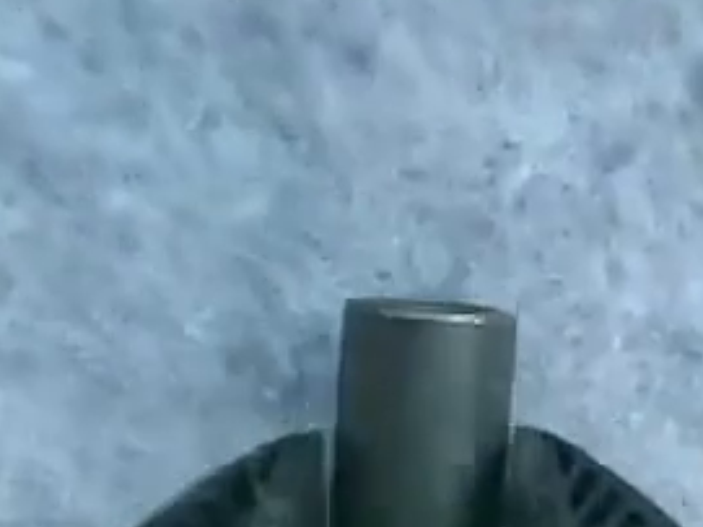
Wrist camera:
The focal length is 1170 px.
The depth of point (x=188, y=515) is 11.1 cm.
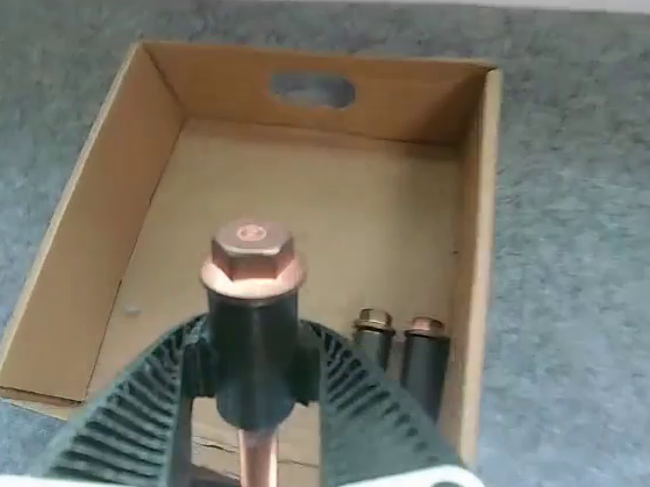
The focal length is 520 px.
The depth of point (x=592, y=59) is 30.9 cm.
